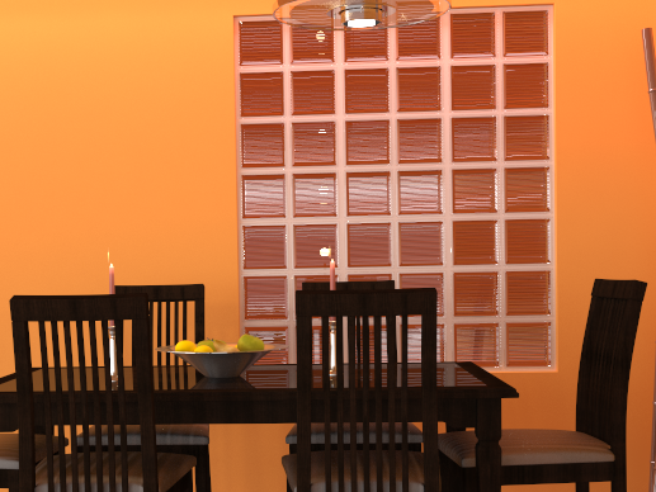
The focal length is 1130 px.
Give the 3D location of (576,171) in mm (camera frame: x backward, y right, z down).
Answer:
(-3916, 835, -247)

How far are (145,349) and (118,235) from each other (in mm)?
1705

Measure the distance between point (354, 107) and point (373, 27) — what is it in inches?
36.4

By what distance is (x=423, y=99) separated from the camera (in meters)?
3.93

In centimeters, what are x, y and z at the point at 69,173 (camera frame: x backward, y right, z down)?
(-390, -91, -26)

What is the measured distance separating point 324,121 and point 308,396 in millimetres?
1806

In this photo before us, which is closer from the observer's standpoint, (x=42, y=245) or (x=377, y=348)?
(x=377, y=348)

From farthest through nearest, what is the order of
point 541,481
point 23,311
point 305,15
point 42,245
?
point 42,245, point 305,15, point 541,481, point 23,311

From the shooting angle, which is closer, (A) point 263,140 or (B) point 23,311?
(B) point 23,311

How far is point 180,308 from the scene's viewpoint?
12.8 ft

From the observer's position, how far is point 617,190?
392 cm

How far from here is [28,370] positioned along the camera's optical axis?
7.38 ft

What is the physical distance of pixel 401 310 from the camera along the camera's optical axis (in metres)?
2.23

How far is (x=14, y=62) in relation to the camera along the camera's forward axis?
3.90 meters

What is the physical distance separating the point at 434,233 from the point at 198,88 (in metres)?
0.96

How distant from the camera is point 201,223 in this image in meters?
3.90

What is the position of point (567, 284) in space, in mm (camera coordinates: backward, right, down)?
(-3909, 810, 134)

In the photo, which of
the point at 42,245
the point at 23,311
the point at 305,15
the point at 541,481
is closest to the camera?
the point at 23,311

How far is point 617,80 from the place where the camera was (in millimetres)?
3923

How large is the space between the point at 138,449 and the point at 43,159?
52.6 inches

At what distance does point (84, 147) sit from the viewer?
390 cm

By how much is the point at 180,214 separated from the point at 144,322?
1.69 metres

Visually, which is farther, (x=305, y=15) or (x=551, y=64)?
(x=551, y=64)
